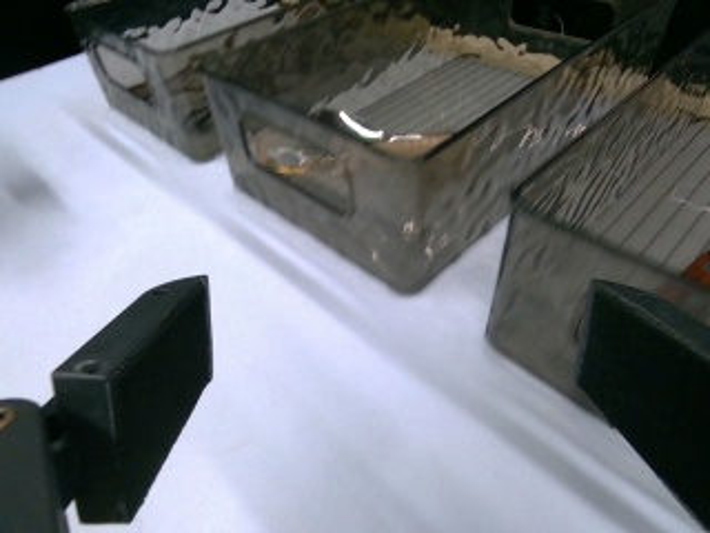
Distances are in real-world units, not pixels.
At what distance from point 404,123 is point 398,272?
0.162 metres

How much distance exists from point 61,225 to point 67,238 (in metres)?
0.017

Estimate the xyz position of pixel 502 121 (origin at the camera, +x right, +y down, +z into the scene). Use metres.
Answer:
(0.063, -0.062, 0.208)

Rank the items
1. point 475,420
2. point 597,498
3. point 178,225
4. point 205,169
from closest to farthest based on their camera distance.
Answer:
point 597,498 → point 475,420 → point 178,225 → point 205,169

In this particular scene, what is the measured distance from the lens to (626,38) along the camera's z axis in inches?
10.47

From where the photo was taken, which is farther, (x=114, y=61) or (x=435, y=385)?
(x=114, y=61)

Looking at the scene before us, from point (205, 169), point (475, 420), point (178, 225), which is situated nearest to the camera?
point (475, 420)

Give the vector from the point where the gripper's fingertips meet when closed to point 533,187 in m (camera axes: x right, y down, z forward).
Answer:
(0.054, -0.033, 0.052)

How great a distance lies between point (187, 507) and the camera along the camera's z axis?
6.78 inches

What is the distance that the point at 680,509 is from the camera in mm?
161

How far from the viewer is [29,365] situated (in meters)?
0.222

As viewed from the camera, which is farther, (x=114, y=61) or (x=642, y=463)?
(x=114, y=61)

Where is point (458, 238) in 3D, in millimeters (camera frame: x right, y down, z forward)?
(50, -14, 236)

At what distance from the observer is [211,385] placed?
0.207 metres

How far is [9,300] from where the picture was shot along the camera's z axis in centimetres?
25.4

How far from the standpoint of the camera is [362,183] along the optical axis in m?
0.203

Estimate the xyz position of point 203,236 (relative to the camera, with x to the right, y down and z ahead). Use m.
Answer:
(-0.088, -0.017, 0.277)

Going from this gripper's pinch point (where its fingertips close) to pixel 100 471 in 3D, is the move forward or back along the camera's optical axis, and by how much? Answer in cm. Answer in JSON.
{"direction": "back", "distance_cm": 4.9}

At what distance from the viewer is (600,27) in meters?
0.343

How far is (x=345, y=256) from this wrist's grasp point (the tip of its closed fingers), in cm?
13.9

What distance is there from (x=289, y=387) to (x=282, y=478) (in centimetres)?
3.8

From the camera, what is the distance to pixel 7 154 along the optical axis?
36.6cm

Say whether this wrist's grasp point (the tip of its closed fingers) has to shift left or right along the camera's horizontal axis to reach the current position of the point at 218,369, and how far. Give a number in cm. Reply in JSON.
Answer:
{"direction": "left", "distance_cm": 6.7}

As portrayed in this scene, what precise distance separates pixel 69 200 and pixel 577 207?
30.5 centimetres

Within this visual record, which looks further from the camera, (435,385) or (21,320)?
(21,320)

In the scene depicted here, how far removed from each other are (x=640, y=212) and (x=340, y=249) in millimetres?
164

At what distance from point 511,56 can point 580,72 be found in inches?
6.60
